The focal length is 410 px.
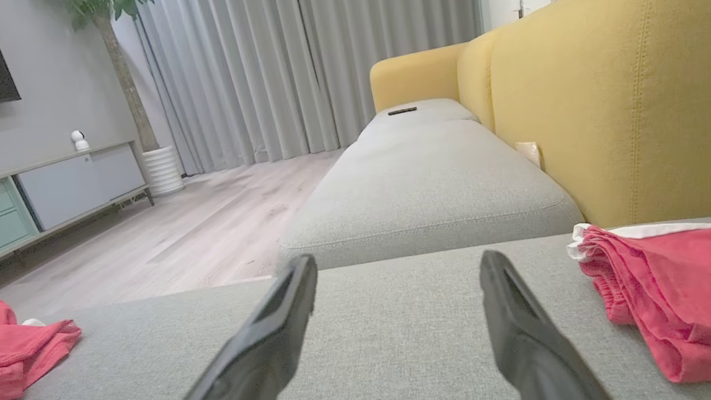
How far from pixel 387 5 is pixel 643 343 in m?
3.82

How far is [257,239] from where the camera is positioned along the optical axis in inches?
74.64

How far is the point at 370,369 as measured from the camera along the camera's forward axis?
286 millimetres

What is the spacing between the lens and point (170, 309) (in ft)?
1.58

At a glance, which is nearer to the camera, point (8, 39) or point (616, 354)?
point (616, 354)

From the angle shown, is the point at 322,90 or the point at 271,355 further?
the point at 322,90

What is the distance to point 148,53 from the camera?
4002mm

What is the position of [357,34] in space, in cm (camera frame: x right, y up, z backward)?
(2.6, 145.7, -372.9)

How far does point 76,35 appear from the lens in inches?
128.38

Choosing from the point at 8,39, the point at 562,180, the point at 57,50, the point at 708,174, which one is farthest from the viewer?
the point at 57,50

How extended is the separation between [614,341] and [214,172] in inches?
166.05

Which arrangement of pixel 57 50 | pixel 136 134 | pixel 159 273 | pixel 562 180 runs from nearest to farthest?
pixel 562 180, pixel 159 273, pixel 57 50, pixel 136 134

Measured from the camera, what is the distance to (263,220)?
214.4 cm

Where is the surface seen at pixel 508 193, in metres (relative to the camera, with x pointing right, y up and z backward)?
(0.268, 0.011, -0.694)

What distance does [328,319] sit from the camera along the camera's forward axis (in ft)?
1.20

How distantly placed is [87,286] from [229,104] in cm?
261.7

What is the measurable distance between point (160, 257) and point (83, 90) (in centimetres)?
200.9

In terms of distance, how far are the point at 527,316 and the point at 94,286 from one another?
2036 millimetres

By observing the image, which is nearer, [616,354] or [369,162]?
[616,354]

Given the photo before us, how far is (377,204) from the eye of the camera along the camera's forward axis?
76.4 centimetres

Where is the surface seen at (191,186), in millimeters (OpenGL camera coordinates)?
(-1407, 109, -3651)

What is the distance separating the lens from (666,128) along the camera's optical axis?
1.701 ft

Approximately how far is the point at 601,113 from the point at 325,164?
9.295ft
